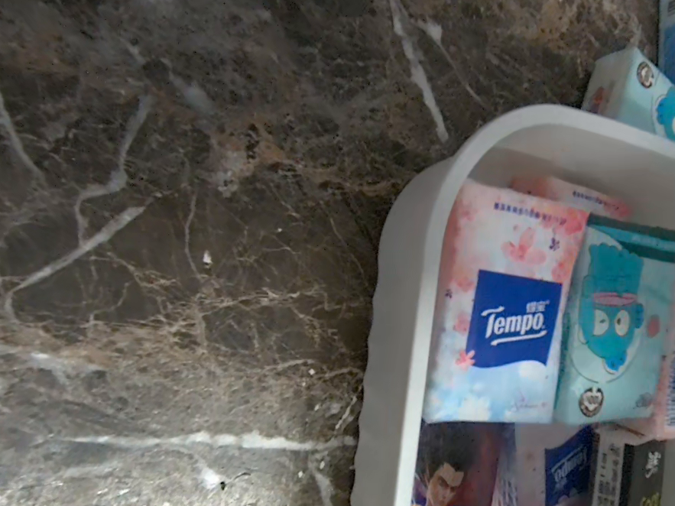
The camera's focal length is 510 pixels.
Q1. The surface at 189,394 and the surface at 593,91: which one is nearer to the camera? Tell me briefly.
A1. The surface at 189,394.

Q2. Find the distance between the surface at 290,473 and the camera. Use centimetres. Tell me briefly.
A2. About 20.4 cm from the camera.

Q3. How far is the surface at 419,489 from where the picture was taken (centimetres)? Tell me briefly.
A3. Around 18.3 cm.

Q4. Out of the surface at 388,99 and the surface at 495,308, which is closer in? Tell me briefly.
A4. Closer: the surface at 495,308

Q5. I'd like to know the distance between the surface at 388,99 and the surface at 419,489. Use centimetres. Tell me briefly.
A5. About 14.3 cm apart.

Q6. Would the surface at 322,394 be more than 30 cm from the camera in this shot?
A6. No

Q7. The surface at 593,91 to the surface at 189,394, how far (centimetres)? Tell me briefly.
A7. Estimated: 21.4 cm.

